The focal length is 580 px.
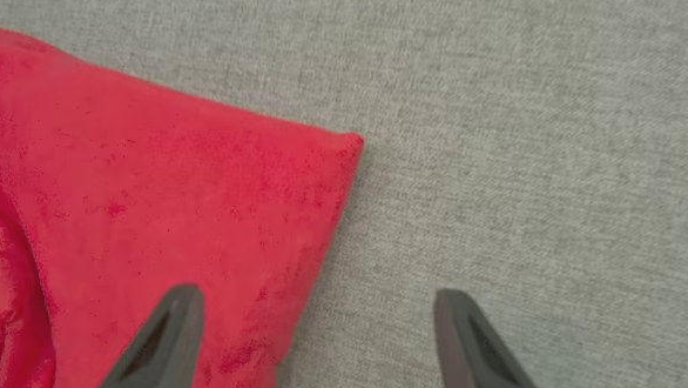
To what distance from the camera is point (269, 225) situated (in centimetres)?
17.4

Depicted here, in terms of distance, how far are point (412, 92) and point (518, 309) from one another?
71mm

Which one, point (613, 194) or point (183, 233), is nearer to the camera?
point (613, 194)

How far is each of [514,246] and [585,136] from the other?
0.035 meters

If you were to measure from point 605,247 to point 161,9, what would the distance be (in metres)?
0.169

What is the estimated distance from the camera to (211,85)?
202mm

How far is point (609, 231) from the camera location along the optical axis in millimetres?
158

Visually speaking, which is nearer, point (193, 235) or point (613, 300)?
point (613, 300)

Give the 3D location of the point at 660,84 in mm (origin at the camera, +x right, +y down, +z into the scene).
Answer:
(82, -28, 160)

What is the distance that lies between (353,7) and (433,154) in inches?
2.17

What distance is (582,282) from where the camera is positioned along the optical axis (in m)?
0.158

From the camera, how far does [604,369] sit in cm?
15.4

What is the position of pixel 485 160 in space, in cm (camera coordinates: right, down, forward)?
(4.0, -0.9, 17.0)

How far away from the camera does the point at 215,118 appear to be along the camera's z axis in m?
0.186

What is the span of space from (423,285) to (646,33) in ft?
0.295

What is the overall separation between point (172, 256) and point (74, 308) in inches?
1.67

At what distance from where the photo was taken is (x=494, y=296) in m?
0.164

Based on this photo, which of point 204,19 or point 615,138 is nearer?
point 615,138

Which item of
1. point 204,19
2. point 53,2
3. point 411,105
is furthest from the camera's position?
point 53,2

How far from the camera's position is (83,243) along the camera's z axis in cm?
19.1

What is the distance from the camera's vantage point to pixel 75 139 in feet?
0.640

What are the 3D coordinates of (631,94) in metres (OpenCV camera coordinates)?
(0.076, -0.026, 0.162)

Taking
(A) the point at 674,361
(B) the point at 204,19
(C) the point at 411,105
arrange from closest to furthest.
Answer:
(A) the point at 674,361, (C) the point at 411,105, (B) the point at 204,19
